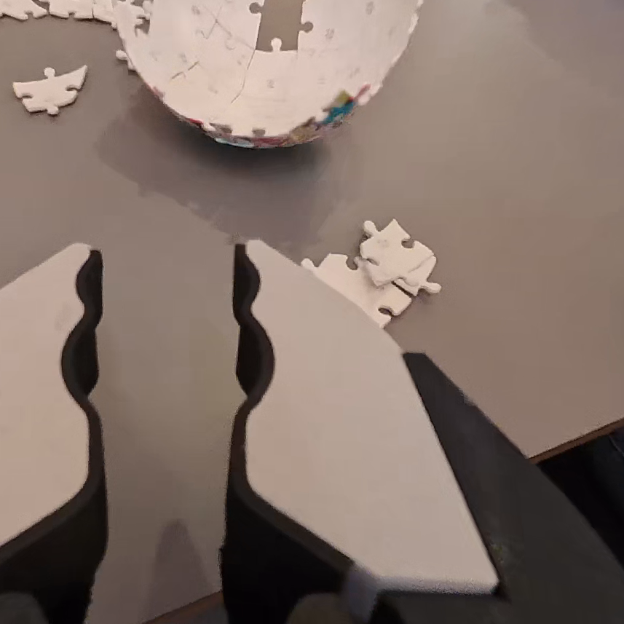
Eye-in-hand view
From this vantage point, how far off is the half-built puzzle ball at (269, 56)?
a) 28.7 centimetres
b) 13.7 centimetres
a) 28.7 centimetres

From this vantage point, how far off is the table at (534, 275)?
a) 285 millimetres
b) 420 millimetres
a) 285 millimetres

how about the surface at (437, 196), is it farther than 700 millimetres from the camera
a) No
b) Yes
a) No

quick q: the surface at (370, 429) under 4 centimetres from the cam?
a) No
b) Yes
a) No

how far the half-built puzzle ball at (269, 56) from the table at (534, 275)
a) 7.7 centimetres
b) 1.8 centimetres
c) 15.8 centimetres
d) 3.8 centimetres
c) 15.8 centimetres

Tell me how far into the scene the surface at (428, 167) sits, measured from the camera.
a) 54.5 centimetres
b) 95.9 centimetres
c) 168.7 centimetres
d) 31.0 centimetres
d) 31.0 centimetres

